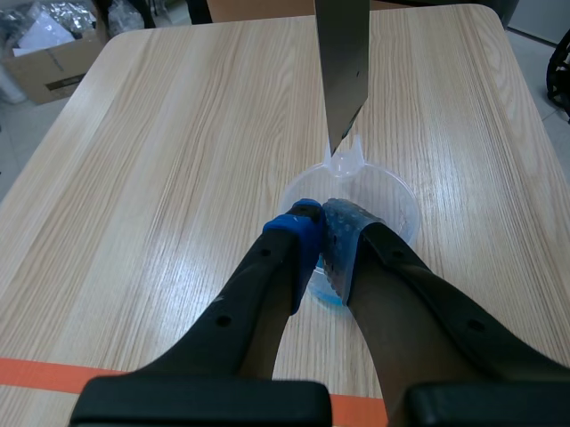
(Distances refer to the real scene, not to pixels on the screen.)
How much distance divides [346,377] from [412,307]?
20.3 cm

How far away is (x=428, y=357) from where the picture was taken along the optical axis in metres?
0.072

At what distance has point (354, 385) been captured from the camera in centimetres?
25.3

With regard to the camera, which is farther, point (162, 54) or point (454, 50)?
point (162, 54)

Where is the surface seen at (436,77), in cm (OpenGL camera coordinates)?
(18.4, 17.6, -43.0)

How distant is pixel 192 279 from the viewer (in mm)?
318

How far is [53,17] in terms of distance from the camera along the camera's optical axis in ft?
5.984

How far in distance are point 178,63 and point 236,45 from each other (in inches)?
3.59

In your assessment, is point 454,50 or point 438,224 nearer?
point 438,224

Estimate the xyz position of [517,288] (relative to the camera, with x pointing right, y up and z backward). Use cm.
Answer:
(18.2, -5.5, -27.6)

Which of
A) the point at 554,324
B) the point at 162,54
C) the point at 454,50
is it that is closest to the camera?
the point at 554,324

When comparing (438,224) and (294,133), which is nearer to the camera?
(438,224)

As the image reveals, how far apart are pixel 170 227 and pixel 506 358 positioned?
0.334 metres

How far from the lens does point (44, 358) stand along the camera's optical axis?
29.4 centimetres

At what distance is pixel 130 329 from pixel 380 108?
352mm

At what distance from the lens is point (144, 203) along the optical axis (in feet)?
1.236

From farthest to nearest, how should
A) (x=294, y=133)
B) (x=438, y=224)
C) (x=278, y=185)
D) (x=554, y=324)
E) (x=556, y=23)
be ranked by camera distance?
1. (x=556, y=23)
2. (x=294, y=133)
3. (x=278, y=185)
4. (x=438, y=224)
5. (x=554, y=324)

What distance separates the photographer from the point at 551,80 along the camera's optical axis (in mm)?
1361

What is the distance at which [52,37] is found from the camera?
1.785m

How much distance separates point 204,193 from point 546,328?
32.3 cm

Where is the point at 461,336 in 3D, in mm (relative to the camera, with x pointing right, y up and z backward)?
(32, -21, -64)

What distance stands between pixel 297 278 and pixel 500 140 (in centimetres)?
35.0

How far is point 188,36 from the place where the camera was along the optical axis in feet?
1.849
